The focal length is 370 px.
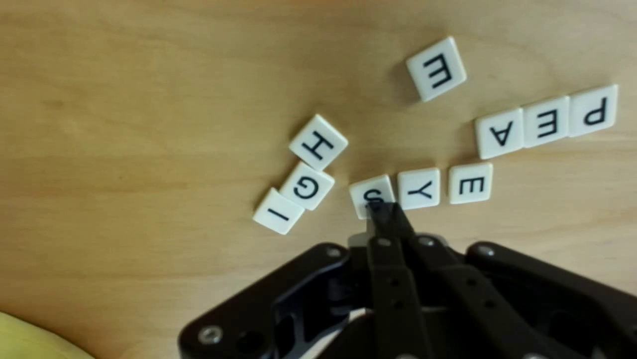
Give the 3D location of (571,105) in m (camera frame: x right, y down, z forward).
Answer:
(0.104, -0.031, 0.151)

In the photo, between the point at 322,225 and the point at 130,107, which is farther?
the point at 322,225

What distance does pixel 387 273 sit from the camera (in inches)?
4.00

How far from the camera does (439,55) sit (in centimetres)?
13.9

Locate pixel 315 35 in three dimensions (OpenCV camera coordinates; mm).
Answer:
(-2, -55, 137)

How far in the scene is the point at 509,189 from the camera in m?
0.17

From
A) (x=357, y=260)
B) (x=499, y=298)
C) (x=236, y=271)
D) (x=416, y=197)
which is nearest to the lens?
(x=499, y=298)

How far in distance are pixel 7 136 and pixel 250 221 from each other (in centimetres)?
10.5

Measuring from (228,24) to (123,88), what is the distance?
49 mm

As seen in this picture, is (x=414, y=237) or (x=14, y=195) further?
(x=14, y=195)

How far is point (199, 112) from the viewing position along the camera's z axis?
5.89 inches

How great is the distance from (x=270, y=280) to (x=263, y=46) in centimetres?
8.6

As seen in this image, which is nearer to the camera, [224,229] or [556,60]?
[556,60]

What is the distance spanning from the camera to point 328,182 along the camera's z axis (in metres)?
0.16

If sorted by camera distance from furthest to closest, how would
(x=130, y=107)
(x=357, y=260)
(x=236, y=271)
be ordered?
1. (x=236, y=271)
2. (x=130, y=107)
3. (x=357, y=260)

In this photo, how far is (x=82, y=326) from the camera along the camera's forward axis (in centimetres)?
20.9

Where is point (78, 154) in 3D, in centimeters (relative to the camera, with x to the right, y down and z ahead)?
(-10.4, -1.2, 15.6)

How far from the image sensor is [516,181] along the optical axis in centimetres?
17.2

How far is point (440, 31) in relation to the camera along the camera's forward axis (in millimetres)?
139

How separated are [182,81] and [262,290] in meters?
0.09

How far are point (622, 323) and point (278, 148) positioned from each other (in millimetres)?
125

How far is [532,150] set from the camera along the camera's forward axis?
16.5cm

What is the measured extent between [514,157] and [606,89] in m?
0.04
